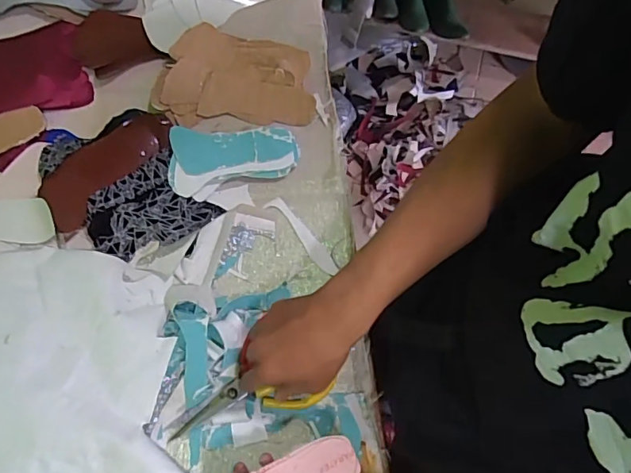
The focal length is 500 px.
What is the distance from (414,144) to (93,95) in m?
1.091

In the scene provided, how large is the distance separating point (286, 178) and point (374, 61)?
1.160 m

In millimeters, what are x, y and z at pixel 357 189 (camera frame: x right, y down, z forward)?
(129, -147, 1559)

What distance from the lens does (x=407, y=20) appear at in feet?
4.732

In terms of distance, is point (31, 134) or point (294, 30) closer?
point (31, 134)

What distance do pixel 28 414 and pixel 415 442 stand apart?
1.355 ft

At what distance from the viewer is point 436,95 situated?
5.448ft

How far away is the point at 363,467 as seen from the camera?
0.583m

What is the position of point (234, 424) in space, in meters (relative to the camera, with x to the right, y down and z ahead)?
(-0.095, 0.219, 0.576)

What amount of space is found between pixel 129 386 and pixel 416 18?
130.6 cm

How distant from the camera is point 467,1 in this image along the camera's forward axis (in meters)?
1.565

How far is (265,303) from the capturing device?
0.629 m

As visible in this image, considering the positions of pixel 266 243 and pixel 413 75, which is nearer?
pixel 266 243

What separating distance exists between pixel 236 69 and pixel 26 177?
0.321 metres

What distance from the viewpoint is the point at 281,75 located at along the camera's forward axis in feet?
2.340

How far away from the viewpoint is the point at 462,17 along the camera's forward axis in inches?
59.18

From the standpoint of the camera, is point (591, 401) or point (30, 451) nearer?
point (591, 401)

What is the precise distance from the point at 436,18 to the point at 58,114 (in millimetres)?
1168

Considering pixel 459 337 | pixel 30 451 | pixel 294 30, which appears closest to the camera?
pixel 459 337

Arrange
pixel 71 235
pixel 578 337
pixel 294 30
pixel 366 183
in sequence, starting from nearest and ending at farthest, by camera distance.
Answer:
pixel 578 337, pixel 71 235, pixel 294 30, pixel 366 183

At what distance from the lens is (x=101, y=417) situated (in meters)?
0.539

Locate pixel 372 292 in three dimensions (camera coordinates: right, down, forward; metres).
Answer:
(0.050, 0.049, 0.443)

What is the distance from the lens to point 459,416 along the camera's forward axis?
443mm
